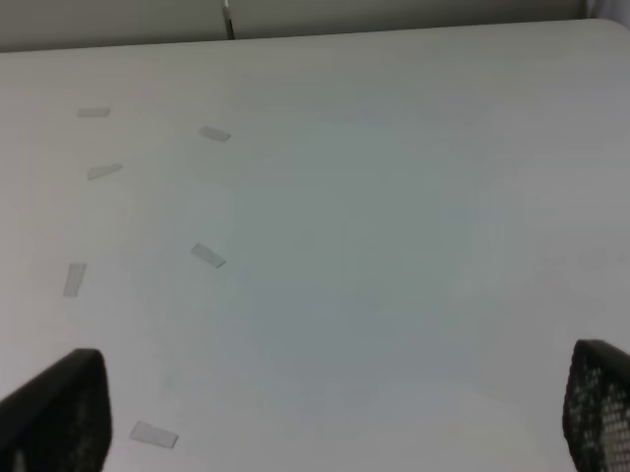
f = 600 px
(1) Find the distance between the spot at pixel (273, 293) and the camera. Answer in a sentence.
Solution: The spot at pixel (273, 293) appears at a camera distance of 0.452 m.
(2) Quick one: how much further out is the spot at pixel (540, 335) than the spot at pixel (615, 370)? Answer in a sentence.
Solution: The distance from the camera to the spot at pixel (540, 335) minus the distance to the spot at pixel (615, 370) comes out to 0.309 m.
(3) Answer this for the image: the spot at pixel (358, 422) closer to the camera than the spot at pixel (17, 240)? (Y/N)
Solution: Y
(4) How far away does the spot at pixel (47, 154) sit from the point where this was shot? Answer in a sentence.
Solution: From the viewpoint of this photo, the spot at pixel (47, 154) is 0.568 m away.
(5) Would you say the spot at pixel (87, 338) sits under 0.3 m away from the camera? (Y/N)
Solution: N
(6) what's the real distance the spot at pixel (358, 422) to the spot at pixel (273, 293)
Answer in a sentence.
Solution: Taking depth into account, the spot at pixel (358, 422) and the spot at pixel (273, 293) are 0.118 m apart.
